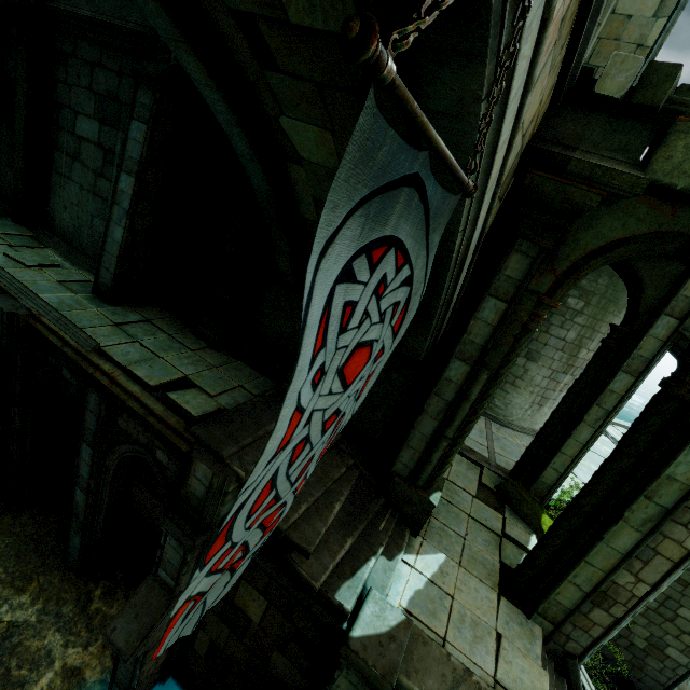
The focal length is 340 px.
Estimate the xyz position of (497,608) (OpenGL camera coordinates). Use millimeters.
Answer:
(2760, -4769, -6242)

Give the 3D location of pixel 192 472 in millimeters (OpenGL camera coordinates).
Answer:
(-2448, -2050, -5535)

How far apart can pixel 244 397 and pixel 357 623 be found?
4.36 m

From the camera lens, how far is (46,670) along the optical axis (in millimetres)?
6879

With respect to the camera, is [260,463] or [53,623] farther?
[53,623]

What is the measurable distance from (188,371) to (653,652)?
13888mm

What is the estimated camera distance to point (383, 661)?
4.61 metres

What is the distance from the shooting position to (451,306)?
5.71 metres

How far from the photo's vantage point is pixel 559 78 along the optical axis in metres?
4.50

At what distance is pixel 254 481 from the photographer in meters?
1.96

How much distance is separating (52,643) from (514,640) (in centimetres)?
910

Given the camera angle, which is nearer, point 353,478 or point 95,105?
point 353,478

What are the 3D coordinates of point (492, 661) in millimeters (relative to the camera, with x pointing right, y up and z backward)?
(2281, -4905, -5348)

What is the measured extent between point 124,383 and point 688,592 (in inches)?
545

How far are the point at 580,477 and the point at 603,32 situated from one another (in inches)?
567

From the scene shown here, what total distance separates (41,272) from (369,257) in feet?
34.7

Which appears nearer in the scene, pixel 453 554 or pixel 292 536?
pixel 292 536

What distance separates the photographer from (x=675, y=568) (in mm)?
5250

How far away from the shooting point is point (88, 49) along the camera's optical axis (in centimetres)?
876

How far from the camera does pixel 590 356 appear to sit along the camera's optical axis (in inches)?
528

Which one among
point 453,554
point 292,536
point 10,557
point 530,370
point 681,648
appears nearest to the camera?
point 292,536

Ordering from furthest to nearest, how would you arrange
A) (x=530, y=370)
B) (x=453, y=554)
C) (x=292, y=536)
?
(x=530, y=370)
(x=453, y=554)
(x=292, y=536)

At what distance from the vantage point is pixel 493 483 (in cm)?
970
